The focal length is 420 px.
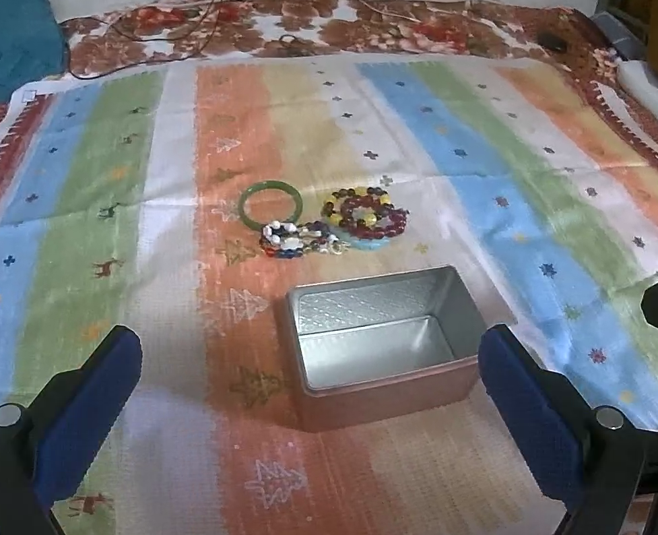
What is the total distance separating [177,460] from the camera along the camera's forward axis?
0.266 meters

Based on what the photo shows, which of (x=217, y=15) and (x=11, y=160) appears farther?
(x=217, y=15)

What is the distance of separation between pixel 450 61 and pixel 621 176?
0.460 meters

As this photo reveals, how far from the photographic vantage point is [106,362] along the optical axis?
90 mm

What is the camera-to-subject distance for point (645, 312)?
0.428ft

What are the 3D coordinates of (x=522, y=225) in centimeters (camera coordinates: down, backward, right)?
(-4.7, -47.4, 24.1)

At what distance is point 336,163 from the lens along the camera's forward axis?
52.3 centimetres

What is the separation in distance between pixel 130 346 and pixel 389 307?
0.272 metres

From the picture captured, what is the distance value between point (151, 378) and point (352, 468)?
0.172 m

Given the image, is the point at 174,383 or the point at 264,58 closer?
the point at 174,383

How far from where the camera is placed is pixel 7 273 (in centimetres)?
35.7

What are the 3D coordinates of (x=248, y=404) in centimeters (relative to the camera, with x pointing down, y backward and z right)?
(10.8, -30.7, -6.1)

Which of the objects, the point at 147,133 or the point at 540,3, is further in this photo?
the point at 540,3

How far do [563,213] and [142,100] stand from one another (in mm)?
679

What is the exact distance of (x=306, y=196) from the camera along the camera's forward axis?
18.91 inches

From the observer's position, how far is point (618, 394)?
321 millimetres

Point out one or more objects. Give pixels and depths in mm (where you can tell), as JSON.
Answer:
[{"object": "green bangle", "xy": [271, 203]}, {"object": "multicolour bead bracelet", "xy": [292, 240]}, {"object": "open metal tin", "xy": [380, 348], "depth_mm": 352}]

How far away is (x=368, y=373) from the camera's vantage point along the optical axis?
0.336 meters
